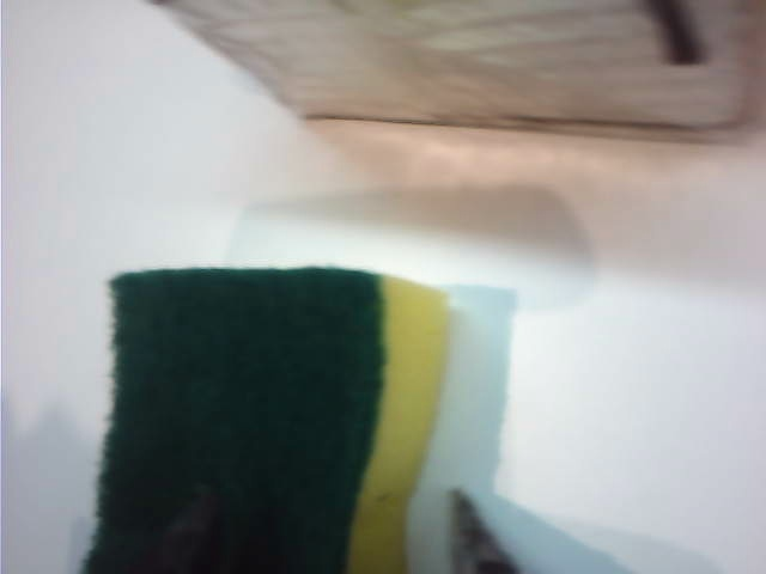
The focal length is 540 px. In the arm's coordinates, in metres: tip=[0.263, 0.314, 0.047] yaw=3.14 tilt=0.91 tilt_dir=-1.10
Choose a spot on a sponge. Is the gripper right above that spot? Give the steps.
Sponge: pixel (257, 419)
Where the gripper would land: (339, 496)
Error right in the image ≈ -0.012 m
Error up in the image ≈ 0.013 m
Image right, in the arm's axes = (cos(yaw), sin(yaw)) = (cos(3.14), sin(3.14)) = (-1.000, 0.002)
Image up, in the arm's axes = (-sin(yaw), cos(yaw)) = (-0.002, -1.000)
Move = error right × image right + error up × image up = -0.012 × (-1.000, 0.002) + 0.013 × (-0.002, -1.000) = (0.012, -0.013) m
New position = tip + move = (0.263, 0.314) + (0.012, -0.013) = (0.275, 0.301) m
Length of the move = √(0.012² + (-0.013)²) = 0.018 m
Lined up (within 0.02 m)? 0.018 < 0.02, so yes
